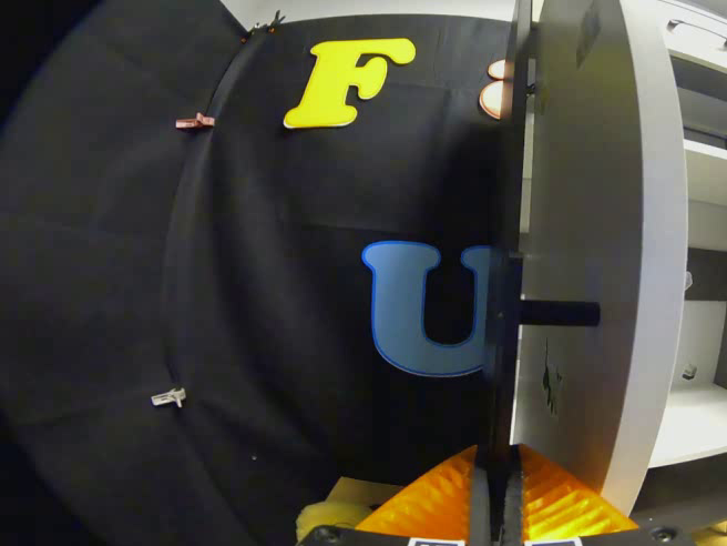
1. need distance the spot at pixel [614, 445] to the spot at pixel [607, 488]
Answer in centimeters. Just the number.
1.9
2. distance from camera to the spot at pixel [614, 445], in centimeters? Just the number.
7.1
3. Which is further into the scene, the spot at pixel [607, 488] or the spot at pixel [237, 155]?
spot at pixel [237, 155]
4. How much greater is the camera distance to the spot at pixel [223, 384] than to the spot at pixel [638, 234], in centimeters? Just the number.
62.9
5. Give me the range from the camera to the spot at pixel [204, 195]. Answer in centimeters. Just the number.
67.9
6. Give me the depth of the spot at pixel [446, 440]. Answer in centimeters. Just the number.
64.0
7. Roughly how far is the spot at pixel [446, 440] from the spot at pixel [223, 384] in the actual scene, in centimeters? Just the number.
48.9
